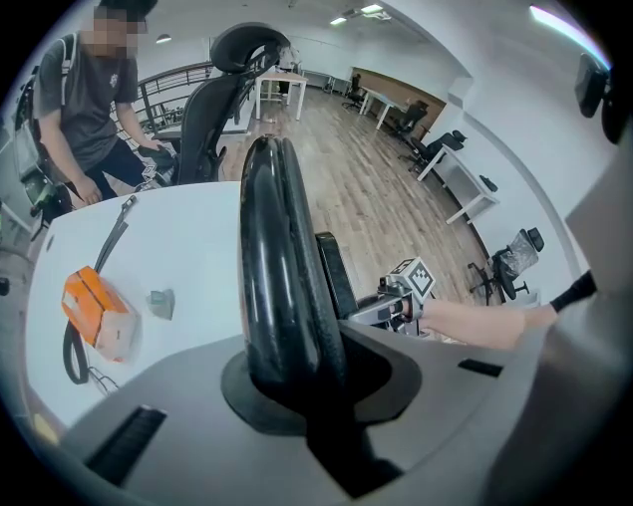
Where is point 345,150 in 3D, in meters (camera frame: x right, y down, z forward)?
(0.441, -1.550, 1.982)

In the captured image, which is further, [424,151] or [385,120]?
[385,120]

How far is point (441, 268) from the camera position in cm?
141.8

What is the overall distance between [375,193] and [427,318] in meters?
1.715

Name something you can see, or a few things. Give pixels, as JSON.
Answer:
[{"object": "person", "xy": [92, 109]}]

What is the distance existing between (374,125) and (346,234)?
13.184 ft

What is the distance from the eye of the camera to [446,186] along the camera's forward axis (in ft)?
8.004

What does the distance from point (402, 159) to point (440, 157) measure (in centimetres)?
73.7

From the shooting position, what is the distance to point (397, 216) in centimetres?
157.5

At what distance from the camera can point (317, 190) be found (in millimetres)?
1439

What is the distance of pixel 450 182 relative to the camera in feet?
7.631

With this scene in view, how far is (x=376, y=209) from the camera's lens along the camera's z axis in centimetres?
153.1

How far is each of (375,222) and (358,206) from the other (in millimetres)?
240

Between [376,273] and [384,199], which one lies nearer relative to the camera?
[376,273]

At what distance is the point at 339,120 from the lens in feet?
8.761

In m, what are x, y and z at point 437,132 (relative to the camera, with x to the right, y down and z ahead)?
(2.605, -2.567, 2.143)

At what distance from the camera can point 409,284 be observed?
244mm

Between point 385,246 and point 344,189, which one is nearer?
point 385,246
